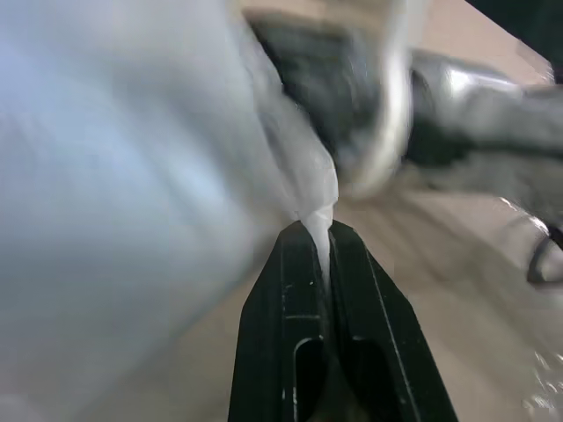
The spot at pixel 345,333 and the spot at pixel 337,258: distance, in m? Roughly 0.016 metres.
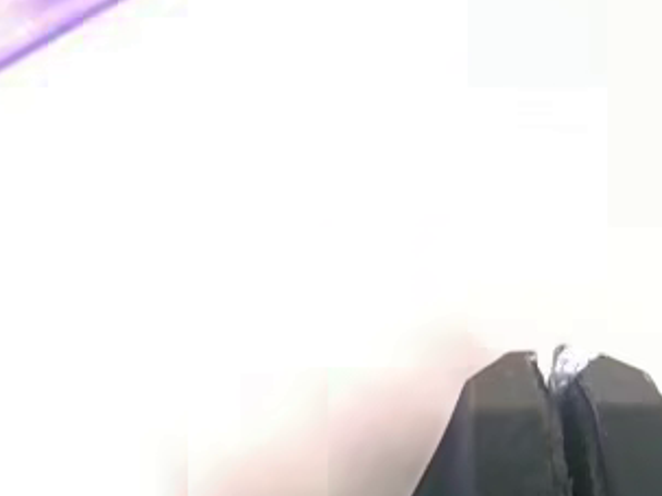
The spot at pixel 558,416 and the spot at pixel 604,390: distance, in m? Roughly 0.005 metres.
